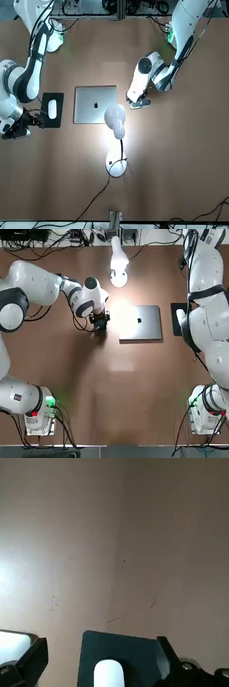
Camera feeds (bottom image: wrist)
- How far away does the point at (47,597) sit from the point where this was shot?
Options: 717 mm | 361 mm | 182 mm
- 361 mm
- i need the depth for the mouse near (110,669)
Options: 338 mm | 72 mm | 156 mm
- 338 mm
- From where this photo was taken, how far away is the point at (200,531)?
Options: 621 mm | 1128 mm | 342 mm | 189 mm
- 342 mm
